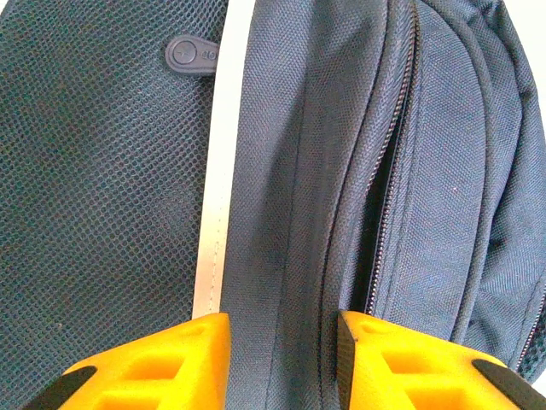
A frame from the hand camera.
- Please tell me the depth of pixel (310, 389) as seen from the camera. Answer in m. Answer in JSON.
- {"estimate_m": 0.101}
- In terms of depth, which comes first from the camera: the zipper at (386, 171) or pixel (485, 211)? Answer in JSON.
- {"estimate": "zipper at (386, 171)"}
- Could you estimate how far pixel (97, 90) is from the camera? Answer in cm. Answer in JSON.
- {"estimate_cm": 11.4}
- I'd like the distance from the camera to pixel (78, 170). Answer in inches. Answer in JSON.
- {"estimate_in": 4.5}
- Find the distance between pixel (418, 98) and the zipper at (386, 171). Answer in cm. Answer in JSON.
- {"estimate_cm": 2.6}
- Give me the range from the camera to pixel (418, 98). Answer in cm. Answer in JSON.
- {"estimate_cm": 10.6}
